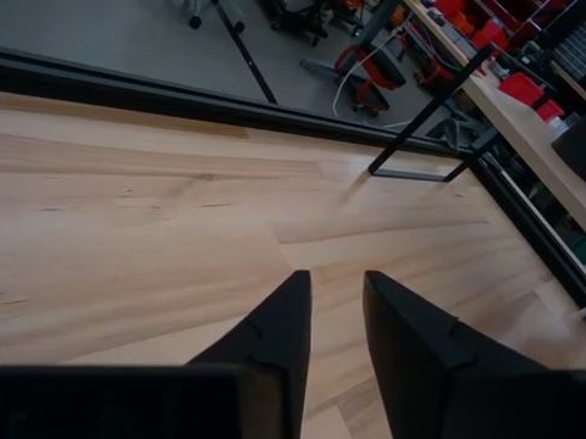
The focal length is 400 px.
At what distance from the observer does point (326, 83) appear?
2.78m

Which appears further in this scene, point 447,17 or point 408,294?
point 447,17

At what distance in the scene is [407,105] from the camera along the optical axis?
10.666 feet

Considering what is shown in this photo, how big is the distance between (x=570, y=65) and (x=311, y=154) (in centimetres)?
398.5

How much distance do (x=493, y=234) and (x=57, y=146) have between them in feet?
1.82

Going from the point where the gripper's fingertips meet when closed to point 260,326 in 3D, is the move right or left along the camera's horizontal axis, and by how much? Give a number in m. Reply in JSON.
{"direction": "left", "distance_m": 0.019}

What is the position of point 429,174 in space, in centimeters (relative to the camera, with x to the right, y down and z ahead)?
(19.7, -6.4, 56.8)

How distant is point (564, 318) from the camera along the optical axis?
537 millimetres

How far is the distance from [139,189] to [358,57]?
2.86m

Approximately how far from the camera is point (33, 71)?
0.865 ft

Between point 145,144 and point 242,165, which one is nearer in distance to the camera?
point 145,144

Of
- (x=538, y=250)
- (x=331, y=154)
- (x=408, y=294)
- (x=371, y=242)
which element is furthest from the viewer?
(x=538, y=250)

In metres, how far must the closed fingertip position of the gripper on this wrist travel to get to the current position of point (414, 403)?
0.04

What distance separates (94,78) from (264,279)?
19.2 cm

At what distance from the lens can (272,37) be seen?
2771mm

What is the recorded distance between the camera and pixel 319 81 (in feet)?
9.00

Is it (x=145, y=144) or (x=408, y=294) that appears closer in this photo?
(x=408, y=294)

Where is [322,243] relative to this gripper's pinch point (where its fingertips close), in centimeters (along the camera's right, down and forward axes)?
(1.3, 0.0, 23.1)

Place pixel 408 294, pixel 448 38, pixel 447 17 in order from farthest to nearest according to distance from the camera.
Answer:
pixel 447 17 → pixel 448 38 → pixel 408 294

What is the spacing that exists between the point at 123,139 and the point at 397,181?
0.33 metres

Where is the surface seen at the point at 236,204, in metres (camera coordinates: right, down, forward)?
(-0.044, -0.012, 0.309)

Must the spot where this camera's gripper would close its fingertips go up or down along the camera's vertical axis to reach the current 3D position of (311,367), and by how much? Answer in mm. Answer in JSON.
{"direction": "down", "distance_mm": 76}

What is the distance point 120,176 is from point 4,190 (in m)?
0.07

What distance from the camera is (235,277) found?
0.27m

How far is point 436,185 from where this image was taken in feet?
1.84

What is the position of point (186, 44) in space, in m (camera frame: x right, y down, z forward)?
(-0.553, -0.907, 2.060)

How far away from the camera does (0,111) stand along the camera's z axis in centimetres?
24.5
